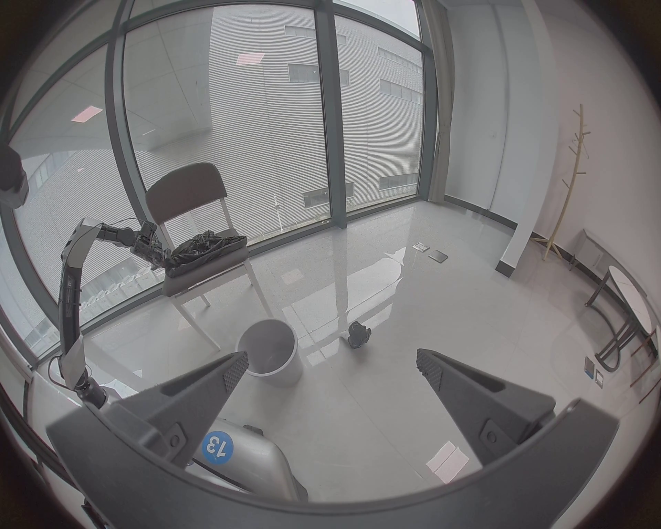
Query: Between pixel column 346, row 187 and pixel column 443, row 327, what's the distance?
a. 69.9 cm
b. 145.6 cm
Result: b. 145.6 cm
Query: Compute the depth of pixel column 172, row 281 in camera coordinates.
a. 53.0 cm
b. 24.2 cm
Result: a. 53.0 cm
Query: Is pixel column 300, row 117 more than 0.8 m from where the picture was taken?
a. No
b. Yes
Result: b. Yes
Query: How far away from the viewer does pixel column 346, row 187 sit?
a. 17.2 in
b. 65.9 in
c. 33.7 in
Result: b. 65.9 in
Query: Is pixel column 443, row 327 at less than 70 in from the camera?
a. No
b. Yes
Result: b. Yes
